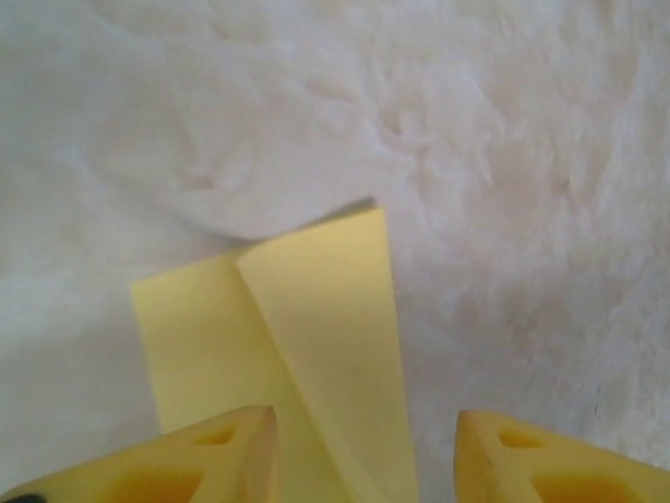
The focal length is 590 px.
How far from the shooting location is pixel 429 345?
0.250 m

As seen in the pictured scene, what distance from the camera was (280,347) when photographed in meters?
0.193

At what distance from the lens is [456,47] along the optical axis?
25.0cm

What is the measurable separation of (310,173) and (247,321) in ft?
0.172

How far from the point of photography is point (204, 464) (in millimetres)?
75

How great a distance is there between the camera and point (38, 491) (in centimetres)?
7.0

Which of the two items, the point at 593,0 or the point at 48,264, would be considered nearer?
the point at 48,264

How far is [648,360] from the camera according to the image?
17.82 inches

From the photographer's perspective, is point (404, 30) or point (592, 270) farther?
point (592, 270)

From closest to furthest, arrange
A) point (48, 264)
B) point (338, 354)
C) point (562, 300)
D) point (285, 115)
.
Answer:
1. point (48, 264)
2. point (285, 115)
3. point (338, 354)
4. point (562, 300)

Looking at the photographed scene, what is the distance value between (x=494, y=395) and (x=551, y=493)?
0.745 feet

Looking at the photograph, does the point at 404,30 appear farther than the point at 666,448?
No

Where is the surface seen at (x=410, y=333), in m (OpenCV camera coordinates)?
(0.031, 0.033, 0.240)

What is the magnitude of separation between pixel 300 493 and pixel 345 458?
22 mm

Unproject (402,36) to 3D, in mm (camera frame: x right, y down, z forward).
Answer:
(26, -83, 225)

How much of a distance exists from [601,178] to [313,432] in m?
0.264

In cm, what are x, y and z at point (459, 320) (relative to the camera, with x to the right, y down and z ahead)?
(5.6, 3.0, 26.5)

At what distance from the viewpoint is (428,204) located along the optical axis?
24.3 centimetres

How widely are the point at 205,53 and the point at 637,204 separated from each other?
14.20 inches

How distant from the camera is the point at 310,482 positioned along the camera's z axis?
20.8 centimetres

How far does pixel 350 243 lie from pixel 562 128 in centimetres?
18.0

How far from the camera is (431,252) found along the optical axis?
24.6 cm

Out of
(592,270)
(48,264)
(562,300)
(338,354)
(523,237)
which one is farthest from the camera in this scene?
(592,270)
